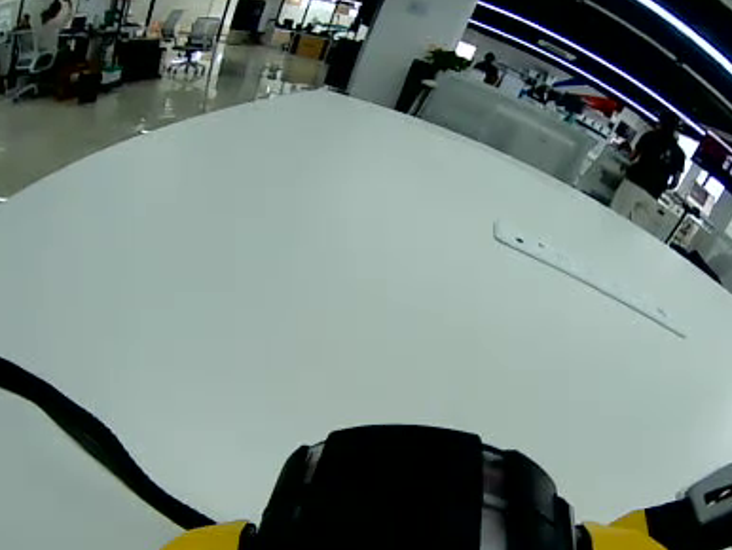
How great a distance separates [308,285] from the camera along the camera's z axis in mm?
258

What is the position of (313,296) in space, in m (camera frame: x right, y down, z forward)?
(-0.033, 0.013, 0.250)

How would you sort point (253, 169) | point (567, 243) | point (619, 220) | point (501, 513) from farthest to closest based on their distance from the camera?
point (619, 220) > point (567, 243) > point (253, 169) > point (501, 513)

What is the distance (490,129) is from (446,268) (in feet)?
2.576

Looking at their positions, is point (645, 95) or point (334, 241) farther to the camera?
point (645, 95)

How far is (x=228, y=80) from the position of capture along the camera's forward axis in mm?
4218

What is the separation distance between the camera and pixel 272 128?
0.541 meters

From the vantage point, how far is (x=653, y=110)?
4.593m

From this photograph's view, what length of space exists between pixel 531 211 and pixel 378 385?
0.471 m

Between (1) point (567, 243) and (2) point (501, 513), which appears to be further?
(1) point (567, 243)

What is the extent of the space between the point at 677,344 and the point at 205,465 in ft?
1.655

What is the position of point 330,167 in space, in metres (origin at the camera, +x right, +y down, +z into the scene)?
(-0.043, -0.125, 0.454)

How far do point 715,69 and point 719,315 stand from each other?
4.917 metres

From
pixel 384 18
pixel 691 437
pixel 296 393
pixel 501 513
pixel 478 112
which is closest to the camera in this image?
pixel 501 513

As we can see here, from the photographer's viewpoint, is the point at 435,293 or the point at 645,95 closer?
the point at 435,293

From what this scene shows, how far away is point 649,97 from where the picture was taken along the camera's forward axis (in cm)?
444.8

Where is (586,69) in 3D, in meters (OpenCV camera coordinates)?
(3.093, -3.293, 4.820)

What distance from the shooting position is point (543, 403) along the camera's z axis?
0.223 m

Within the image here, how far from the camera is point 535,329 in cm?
29.3

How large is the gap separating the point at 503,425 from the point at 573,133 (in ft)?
3.235

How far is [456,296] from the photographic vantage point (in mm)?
298

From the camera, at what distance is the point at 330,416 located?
0.586ft

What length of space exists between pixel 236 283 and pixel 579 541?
223 millimetres
